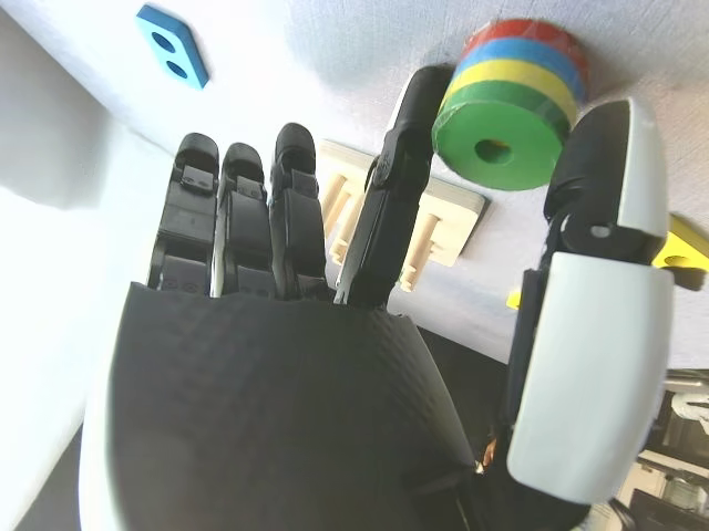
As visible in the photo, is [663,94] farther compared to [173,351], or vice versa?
[663,94]

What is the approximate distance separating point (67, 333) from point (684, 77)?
53.3cm

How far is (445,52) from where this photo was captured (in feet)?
0.429

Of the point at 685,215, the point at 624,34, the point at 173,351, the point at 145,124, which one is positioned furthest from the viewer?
the point at 145,124

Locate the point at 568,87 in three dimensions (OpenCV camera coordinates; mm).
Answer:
(53, -53, 94)

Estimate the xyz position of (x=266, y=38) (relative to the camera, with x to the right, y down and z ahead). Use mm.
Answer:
(-45, -114, 162)

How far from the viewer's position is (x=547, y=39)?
9.6cm

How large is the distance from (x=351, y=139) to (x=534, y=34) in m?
0.132

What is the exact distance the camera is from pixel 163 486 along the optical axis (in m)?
0.052

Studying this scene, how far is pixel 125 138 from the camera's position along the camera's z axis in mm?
367

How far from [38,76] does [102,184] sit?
0.367 ft

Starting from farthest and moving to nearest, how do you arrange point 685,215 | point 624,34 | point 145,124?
point 145,124 > point 685,215 > point 624,34

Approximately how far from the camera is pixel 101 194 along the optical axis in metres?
0.387

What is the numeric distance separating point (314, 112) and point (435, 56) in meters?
0.090

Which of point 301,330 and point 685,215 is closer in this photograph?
point 301,330

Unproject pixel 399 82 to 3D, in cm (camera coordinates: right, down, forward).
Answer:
(1.4, -8.9, 15.6)

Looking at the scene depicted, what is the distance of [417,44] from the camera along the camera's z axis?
13.3 centimetres

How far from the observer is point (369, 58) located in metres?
0.149

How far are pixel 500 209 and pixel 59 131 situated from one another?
394mm

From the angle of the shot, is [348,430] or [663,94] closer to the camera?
[348,430]

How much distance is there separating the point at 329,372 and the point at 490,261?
0.868ft

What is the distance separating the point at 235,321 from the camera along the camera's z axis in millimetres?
75

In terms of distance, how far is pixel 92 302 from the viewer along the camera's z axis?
418 millimetres
